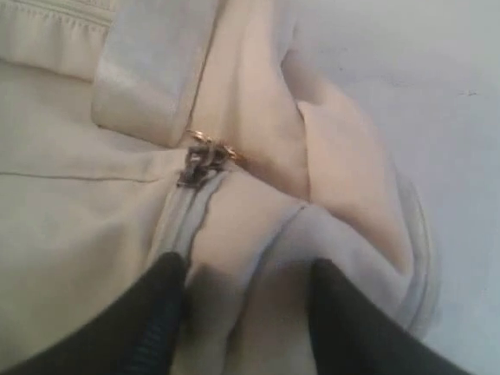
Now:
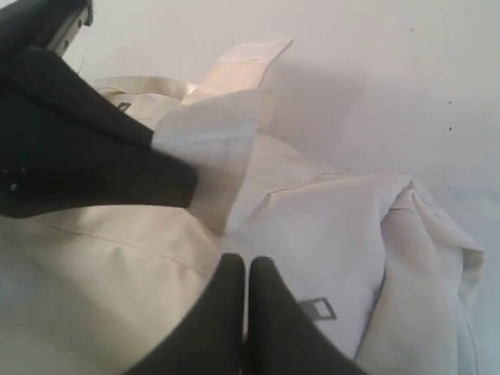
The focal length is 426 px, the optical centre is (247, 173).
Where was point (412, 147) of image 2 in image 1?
[299, 24]
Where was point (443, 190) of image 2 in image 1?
[331, 79]
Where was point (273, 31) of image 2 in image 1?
out of view
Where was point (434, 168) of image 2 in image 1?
[323, 52]
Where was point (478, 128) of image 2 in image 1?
[373, 5]
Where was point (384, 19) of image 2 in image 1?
out of view
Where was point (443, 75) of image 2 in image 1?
out of view
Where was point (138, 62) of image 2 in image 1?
out of view
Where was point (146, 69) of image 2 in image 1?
out of view
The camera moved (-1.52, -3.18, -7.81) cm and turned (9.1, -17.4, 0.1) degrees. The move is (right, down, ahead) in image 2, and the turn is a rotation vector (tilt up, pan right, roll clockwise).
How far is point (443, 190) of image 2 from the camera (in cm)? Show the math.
In image 1: (331, 79)
Lens distortion: small
Corrected for the turn = (331, 79) rotated by (-9.1, 17.4, -0.1) degrees = (475, 142)
Disparity in y = 142 - 190 = -48 px
Pixels from centre = 142 - 173 = -31 px
Depth = (focal length * move down - pixels from centre * move ahead) / disparity = (426 * (-3.18) - (-31) * (-7.81)) / (-48) = (-1354.68 - 242.11) / (-48) = -1596.79 / (-48) = 33.3 cm
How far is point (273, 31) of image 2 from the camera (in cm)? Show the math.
In image 1: out of view, so can't triangulate
Estimated depth ≈ 40.9 cm
